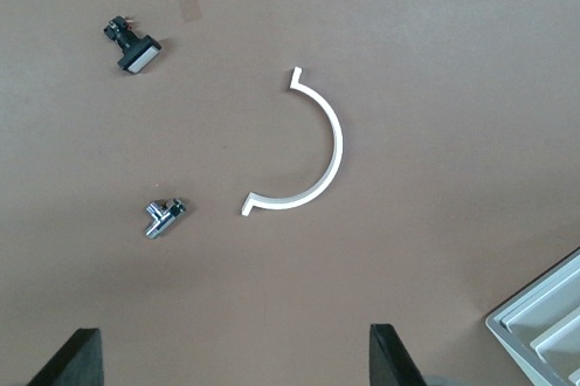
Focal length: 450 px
tool tip to the white curved strip at (x=338, y=147), distance please It measures 42.2 centimetres.
